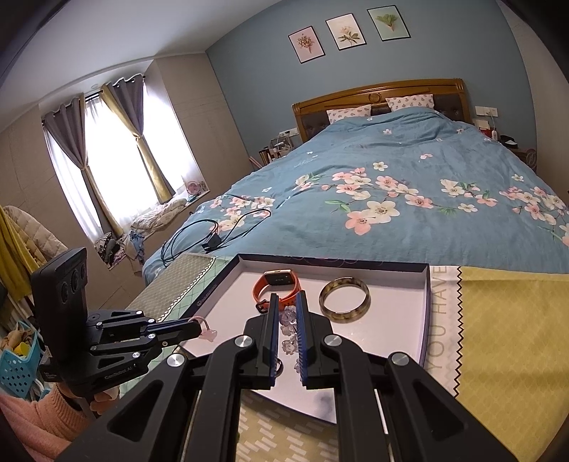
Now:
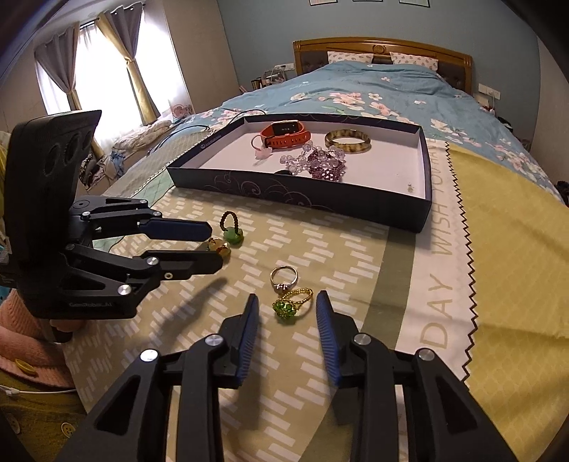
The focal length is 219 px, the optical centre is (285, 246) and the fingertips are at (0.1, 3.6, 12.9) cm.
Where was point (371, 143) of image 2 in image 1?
[370, 298]
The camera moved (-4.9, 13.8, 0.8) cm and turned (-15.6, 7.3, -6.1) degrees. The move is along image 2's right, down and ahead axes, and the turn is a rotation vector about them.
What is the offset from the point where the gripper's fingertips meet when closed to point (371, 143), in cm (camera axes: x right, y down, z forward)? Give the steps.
In image 1: (370, 298)
Lens distortion: too large to triangulate
Estimated depth ≈ 25.9 cm
Right of the camera ≈ 11.8 cm
Down from the camera ≈ -14.0 cm
From the fingertips = (right, down, depth) - fingertips = (11.8, -14.0, 25.9) - (0.1, 3.6, 12.9) = (11.7, -17.6, 13.0) cm
If I closed now, would that point be between the fingertips? no
